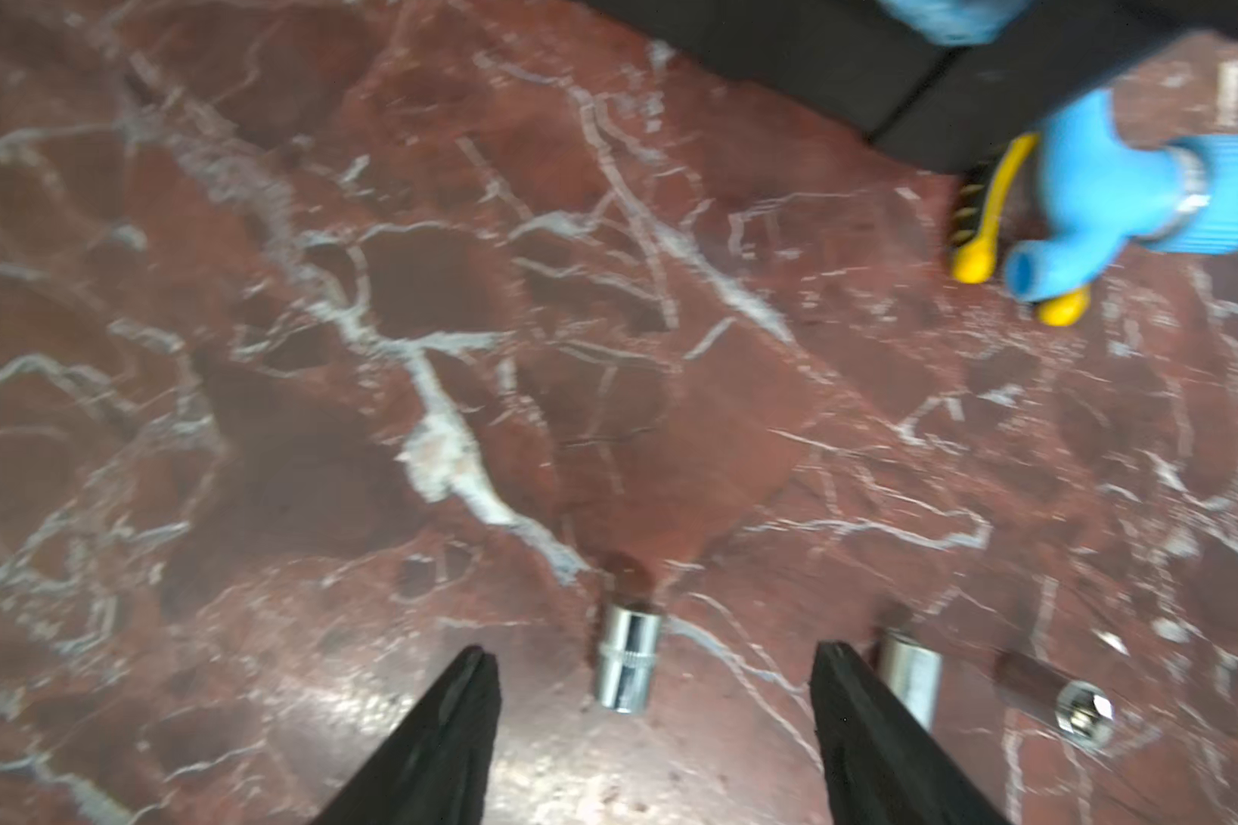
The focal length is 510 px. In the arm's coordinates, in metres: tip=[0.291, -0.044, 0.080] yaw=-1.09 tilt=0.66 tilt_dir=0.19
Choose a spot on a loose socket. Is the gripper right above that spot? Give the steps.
Loose socket: at (628, 663)
Going straight down, the gripper lands at: (605, 582)
Offset right in the image ≈ 0.005 m
Offset up in the image ≈ -0.020 m
Image right, in the arm's axes = (cos(yaw), sin(yaw)) = (cos(-1.09), sin(-1.09)) = (0.462, -0.887)
Image up, in the arm's axes = (-sin(yaw), cos(yaw)) = (0.887, 0.462)
Move = offset right × image right + offset up × image up = 0.005 × (0.462, -0.887) + (-0.020) × (0.887, 0.462) = (-0.015, -0.014) m
Goal = tip + move = (0.291, -0.044) + (-0.015, -0.014) = (0.276, -0.058) m
Distance to move = √((-0.015)² + (-0.014)²) = 0.021 m
Lined up (within 0.02 m)? 0.021 ≥ 0.02, so no
